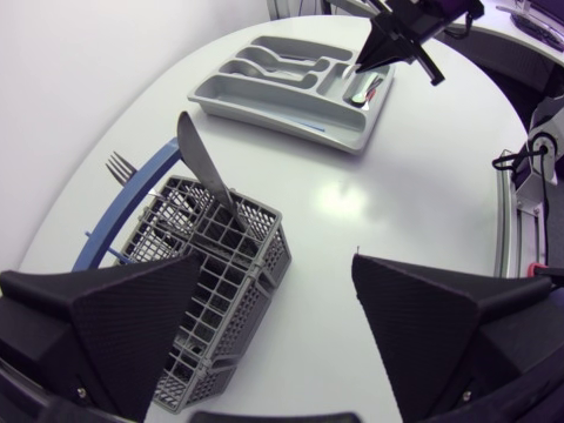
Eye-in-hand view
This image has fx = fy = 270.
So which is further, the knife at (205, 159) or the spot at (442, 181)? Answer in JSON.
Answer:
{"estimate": "spot at (442, 181)"}
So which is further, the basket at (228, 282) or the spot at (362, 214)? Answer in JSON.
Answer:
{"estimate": "spot at (362, 214)"}
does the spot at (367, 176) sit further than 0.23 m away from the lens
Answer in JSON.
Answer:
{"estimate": true}
